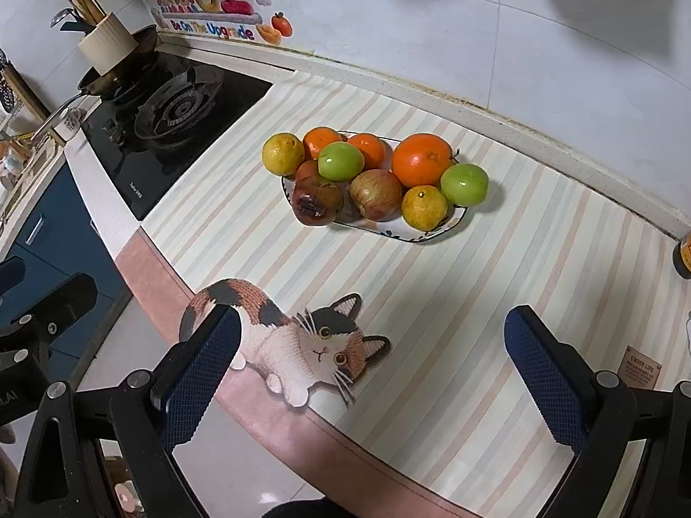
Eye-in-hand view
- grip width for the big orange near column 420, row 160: 0.070 m
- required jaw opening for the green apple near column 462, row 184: 0.059 m
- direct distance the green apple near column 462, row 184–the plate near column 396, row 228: 0.106 m
